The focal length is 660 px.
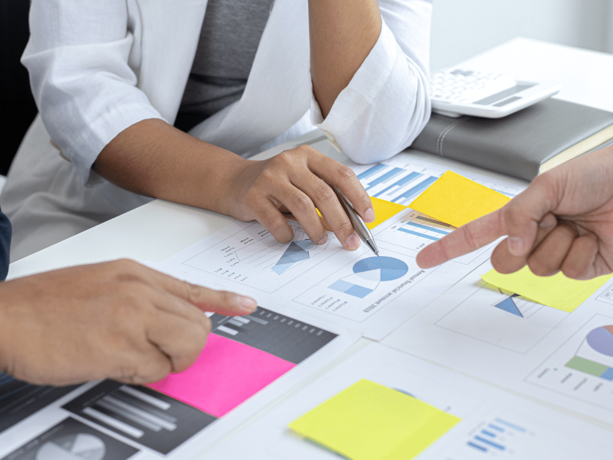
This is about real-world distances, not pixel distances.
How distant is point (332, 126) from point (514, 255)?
424mm

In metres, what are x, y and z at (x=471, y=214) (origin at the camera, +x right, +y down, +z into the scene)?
(0.20, -0.02, 0.82)

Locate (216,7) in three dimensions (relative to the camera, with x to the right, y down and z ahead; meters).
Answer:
(-0.16, -0.38, 1.13)

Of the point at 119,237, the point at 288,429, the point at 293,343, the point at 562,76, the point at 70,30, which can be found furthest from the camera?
the point at 562,76

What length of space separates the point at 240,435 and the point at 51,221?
770 mm

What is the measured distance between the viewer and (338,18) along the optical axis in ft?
3.07

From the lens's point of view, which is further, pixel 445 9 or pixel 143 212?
pixel 445 9

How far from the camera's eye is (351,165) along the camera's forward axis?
3.33ft

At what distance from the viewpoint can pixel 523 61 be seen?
4.65 ft

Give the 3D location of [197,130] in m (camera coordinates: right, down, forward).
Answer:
(-0.20, -0.18, 1.20)

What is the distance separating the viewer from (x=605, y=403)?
1.67ft

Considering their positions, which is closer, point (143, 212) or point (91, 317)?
point (91, 317)

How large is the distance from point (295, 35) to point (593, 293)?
65cm

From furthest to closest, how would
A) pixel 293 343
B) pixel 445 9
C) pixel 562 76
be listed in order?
pixel 445 9, pixel 562 76, pixel 293 343

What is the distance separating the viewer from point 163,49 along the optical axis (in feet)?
3.51

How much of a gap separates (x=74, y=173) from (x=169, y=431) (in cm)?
81

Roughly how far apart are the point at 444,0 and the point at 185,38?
6.26ft

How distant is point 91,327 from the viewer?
522 mm

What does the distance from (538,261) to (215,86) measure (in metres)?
0.75

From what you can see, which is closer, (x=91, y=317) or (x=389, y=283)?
(x=91, y=317)

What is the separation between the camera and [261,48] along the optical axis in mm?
1077

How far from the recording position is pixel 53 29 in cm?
96

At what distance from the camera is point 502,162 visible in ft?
3.10
